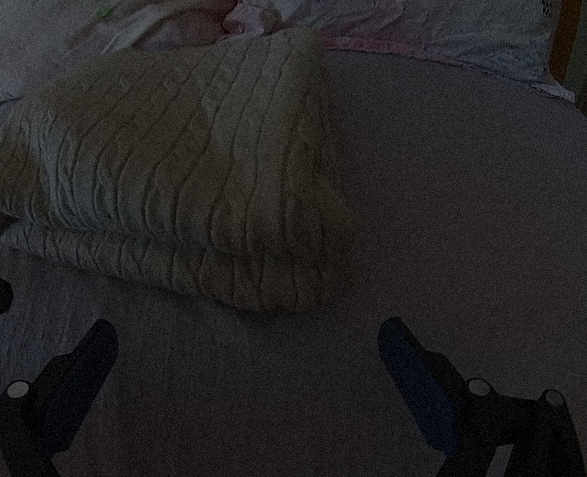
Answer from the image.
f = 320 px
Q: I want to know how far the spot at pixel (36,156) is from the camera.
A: 123 millimetres from the camera.
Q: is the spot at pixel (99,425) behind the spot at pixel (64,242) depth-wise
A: no
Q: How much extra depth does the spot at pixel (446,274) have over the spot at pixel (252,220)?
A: The gap is 44 millimetres.
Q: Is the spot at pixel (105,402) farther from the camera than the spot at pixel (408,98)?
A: no
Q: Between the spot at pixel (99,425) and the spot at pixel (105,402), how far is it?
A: Roughly 11 millimetres.
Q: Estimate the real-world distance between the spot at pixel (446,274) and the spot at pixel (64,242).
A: ~194 millimetres
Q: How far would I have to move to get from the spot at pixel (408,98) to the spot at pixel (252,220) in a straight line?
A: About 225 millimetres apart.
